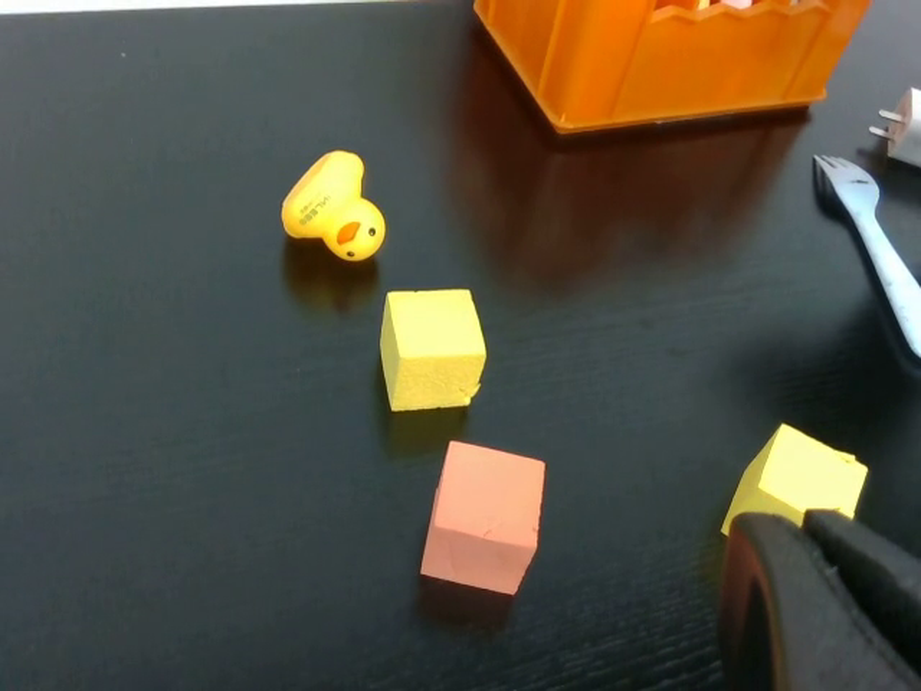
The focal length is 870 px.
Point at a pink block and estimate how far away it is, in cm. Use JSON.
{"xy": [481, 543], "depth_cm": 29.8}
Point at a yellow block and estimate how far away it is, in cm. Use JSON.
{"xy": [433, 349], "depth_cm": 34.2}
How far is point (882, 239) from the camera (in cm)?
48.7
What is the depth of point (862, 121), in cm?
57.8
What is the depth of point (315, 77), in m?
0.51
